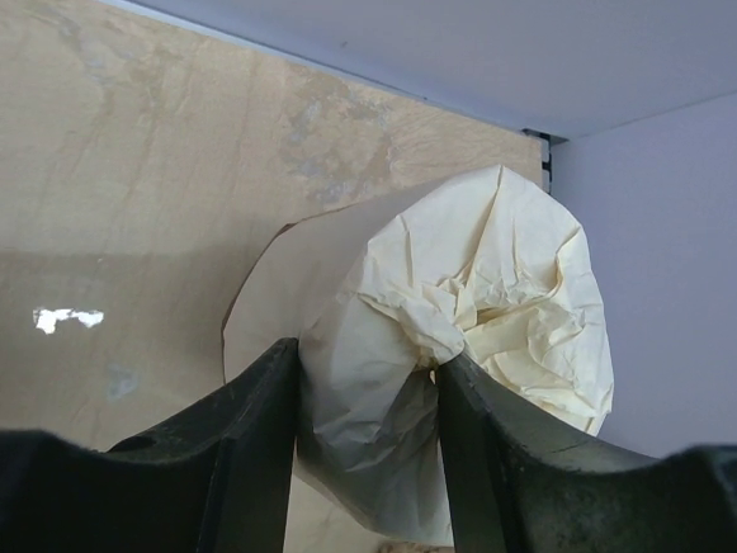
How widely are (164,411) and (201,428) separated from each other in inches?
7.29

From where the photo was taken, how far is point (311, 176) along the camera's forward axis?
300mm

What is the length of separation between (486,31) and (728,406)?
328 millimetres

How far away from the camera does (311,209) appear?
11.78 inches

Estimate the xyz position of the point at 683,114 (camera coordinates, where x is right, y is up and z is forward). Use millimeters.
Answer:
(258, 133, 406)

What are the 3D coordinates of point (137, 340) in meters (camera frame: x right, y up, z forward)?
(-0.110, -0.031, 0.238)

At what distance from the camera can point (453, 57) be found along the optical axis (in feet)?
1.051

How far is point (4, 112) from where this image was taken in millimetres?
211

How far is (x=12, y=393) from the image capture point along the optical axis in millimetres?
207

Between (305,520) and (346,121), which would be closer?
(305,520)

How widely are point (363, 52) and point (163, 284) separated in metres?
0.187

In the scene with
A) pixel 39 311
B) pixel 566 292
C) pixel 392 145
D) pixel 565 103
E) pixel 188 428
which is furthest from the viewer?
pixel 565 103

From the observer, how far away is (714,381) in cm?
38.0

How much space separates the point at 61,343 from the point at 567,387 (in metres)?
0.208

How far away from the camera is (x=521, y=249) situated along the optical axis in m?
0.146

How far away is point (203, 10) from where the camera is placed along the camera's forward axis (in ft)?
0.862

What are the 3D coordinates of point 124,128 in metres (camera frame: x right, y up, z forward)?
(-0.116, 0.071, 0.239)

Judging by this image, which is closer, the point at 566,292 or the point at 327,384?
the point at 327,384

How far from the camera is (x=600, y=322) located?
0.156 m

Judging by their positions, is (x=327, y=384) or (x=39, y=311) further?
(x=39, y=311)

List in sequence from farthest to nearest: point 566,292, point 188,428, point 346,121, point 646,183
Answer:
point 646,183 → point 346,121 → point 566,292 → point 188,428

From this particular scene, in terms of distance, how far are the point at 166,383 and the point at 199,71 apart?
6.35 inches

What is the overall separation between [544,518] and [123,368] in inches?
8.80
